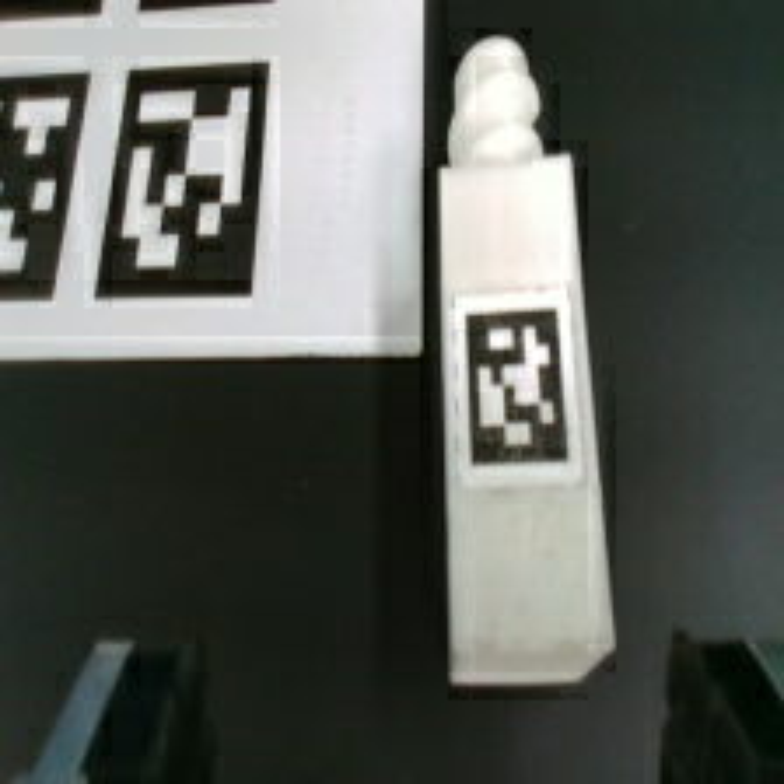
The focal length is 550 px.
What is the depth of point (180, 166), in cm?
17.2
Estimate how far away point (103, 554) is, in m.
0.145
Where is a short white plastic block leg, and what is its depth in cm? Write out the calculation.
Location: (530, 582)
Endpoints: (446, 425), (593, 417)
Apparent size = √((593 - 446)² + (425 - 417)²) = 147 px
True size ≈ 3.0 cm
Distance from the camera = focal length · true size / apparent size = 550 · 3.0 / 147 = 11.2 cm
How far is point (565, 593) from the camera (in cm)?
10.5
